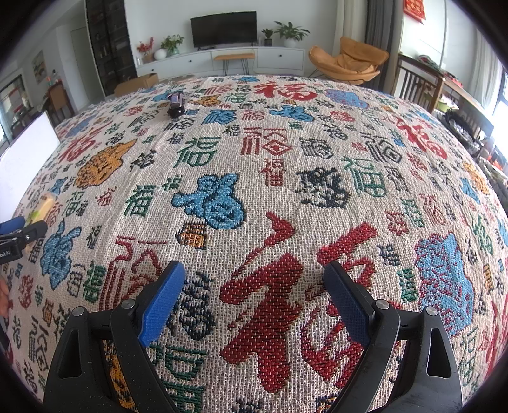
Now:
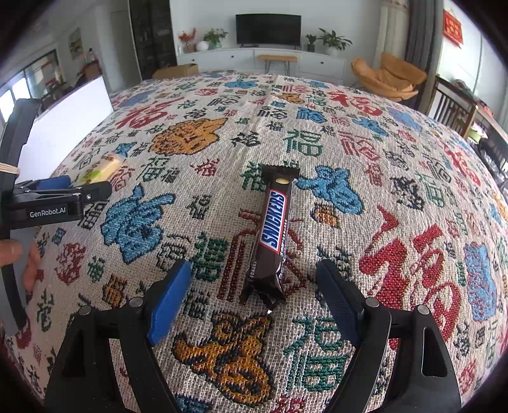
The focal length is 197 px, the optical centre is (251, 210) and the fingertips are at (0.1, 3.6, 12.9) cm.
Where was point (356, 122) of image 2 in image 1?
[275, 112]
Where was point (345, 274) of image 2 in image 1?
[202, 303]
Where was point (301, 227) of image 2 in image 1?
[163, 251]
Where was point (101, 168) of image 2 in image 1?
[39, 208]
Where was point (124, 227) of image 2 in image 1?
[52, 259]
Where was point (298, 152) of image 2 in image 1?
[185, 165]
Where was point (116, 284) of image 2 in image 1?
[48, 306]
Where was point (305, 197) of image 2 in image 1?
[175, 216]
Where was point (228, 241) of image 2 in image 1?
[105, 267]
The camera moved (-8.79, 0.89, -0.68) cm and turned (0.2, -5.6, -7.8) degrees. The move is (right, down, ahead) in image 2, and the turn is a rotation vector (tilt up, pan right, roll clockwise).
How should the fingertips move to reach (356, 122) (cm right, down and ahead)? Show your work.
In image 1: (275, 112)
Lens distortion: too large to triangulate
Depth ≈ 24.9 cm
Right of the camera ≈ 16.2 cm
Down from the camera ≈ -13.6 cm
Offset = (right, down, depth) - fingertips = (16.2, -13.6, 24.9) - (0.1, 3.6, 12.9) = (16.1, -17.2, 12.0) cm
Between the fingers? no
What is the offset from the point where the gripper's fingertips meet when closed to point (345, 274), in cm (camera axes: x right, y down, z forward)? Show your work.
In image 1: (202, 303)
Lens distortion: too large to triangulate
Depth ≈ 11.3 cm
Right of the camera ≈ 6.2 cm
Down from the camera ≈ 4.2 cm
Offset = (right, down, depth) - fingertips = (6.2, 4.2, 11.3) - (0.1, 3.6, 12.9) = (6.1, 0.6, -1.6) cm
Between the fingers? no
